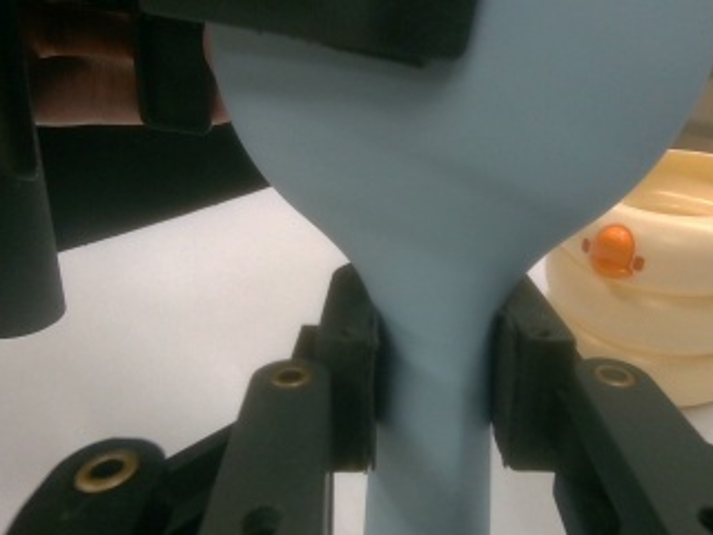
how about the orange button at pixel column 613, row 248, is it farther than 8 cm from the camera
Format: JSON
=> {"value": true}
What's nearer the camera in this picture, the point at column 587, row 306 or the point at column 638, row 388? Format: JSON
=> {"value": "point at column 638, row 388"}
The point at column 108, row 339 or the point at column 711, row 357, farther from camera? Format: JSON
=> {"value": "point at column 108, row 339"}
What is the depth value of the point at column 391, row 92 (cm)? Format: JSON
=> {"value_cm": 6.7}
